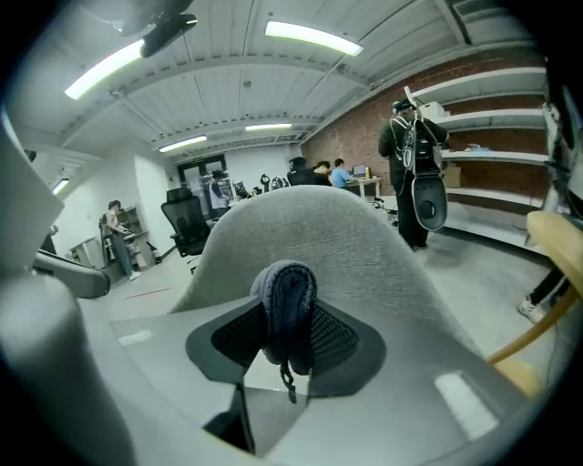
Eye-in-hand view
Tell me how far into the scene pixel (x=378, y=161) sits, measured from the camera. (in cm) Maybe 232.4 cm.
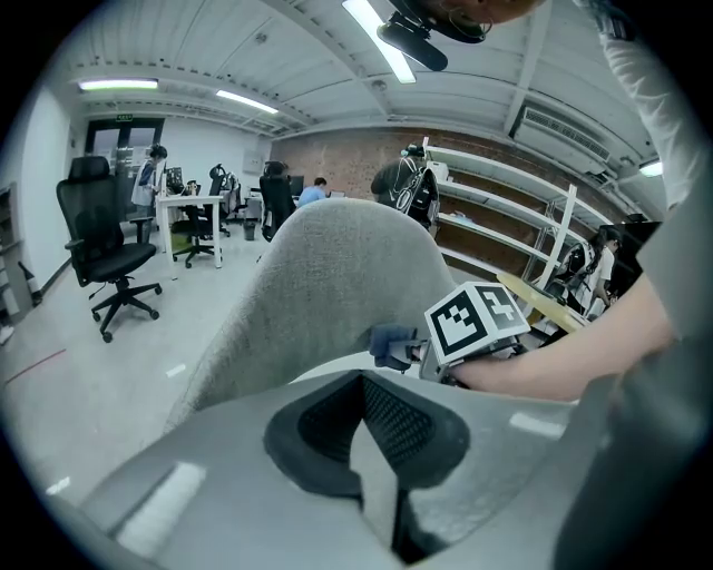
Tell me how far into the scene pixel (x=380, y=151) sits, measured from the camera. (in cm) Maybe 247.5 cm.
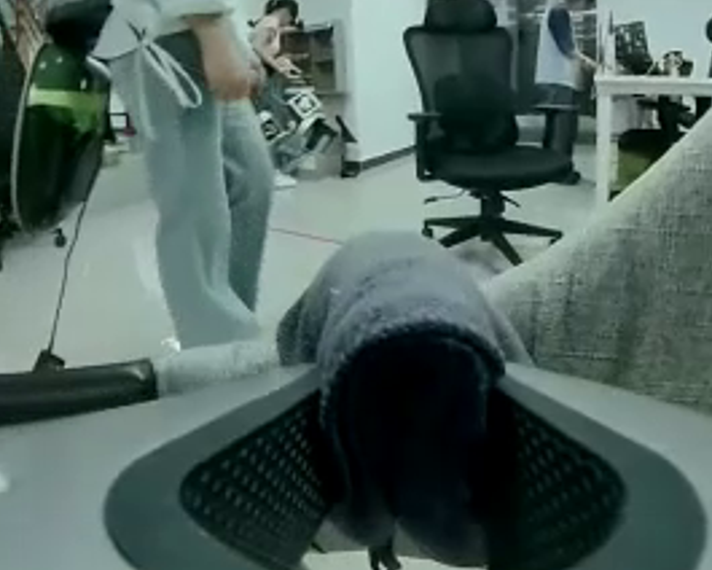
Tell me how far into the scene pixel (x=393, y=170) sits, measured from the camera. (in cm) Maybe 324.5 cm.
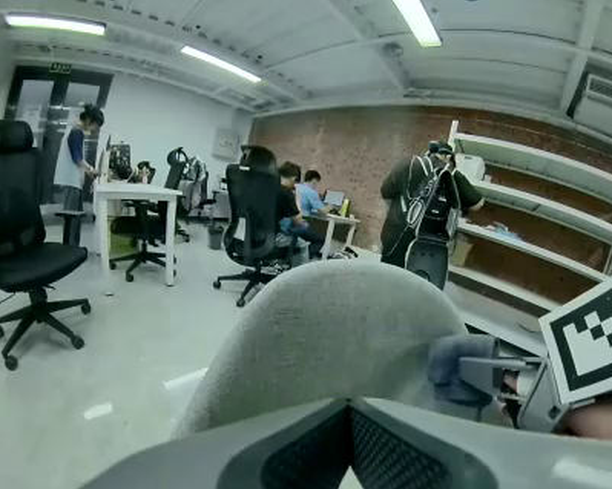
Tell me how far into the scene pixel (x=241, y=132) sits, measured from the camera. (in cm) Maybe 497.3 cm.
